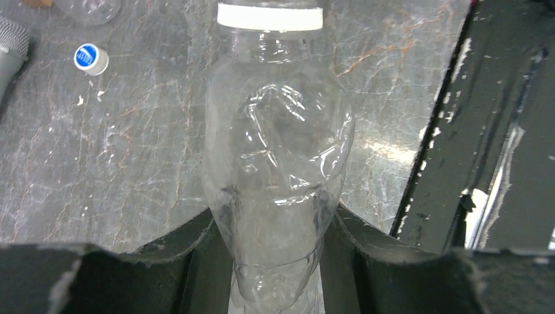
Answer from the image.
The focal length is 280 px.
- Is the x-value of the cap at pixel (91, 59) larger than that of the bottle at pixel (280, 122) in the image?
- No
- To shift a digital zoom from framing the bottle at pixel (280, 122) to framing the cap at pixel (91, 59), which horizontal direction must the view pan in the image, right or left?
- Left
